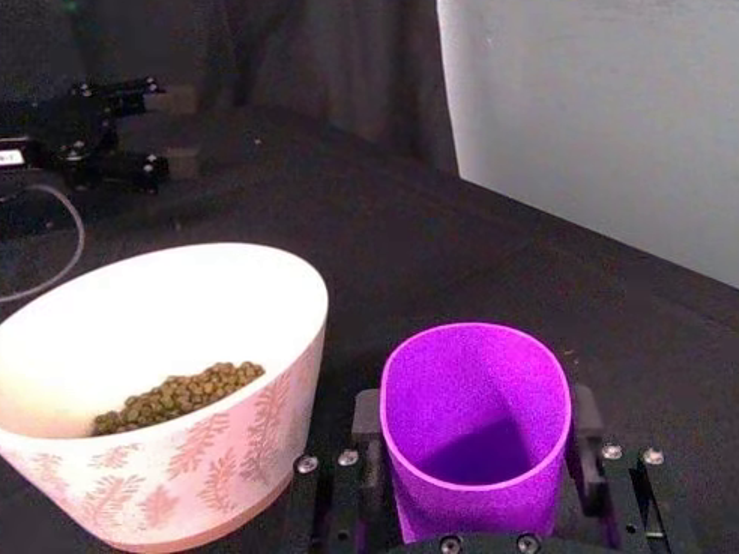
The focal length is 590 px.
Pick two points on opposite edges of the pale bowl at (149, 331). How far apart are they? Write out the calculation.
Real size ≈ 13.0 cm
Edge pixels: (56, 504), (279, 249)
Size in pixels = √((279 - 56)² + (504 - 249)²) = 339 px
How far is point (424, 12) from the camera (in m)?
0.847
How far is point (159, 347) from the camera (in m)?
0.293
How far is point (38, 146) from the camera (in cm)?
35.7
